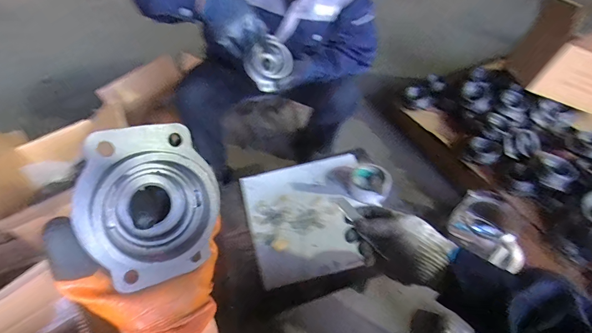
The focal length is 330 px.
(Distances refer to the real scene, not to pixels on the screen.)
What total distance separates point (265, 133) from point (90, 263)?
1.26 metres

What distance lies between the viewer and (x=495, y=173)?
1021mm

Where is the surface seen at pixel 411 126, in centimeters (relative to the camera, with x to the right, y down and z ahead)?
(46.5, -15.9, 131.6)

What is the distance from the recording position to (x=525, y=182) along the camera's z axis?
3.139 ft

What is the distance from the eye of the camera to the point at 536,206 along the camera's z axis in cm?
94.9

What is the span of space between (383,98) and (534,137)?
1.756 ft

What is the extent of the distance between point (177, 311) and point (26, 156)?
3.261 ft

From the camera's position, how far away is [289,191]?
81.8 centimetres

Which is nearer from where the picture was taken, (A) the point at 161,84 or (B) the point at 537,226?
(B) the point at 537,226

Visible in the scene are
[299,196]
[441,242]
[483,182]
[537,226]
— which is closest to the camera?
[441,242]

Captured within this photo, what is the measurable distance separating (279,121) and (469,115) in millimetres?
739

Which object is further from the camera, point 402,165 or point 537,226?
point 402,165

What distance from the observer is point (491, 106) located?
1195 millimetres

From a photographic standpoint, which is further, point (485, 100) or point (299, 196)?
point (485, 100)

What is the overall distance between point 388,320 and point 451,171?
0.60 metres

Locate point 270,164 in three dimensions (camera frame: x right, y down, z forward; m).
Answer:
(-0.105, -0.008, 1.349)

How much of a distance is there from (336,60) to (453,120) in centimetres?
58.4

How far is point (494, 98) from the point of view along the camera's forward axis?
1216mm

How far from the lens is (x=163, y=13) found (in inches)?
26.73

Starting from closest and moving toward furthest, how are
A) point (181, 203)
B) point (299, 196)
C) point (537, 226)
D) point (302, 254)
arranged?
point (181, 203) → point (302, 254) → point (299, 196) → point (537, 226)

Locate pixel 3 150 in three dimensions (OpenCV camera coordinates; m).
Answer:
(-0.768, -0.041, 0.860)

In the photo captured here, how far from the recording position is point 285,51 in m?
0.77

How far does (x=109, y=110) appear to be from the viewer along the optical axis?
100.8 centimetres
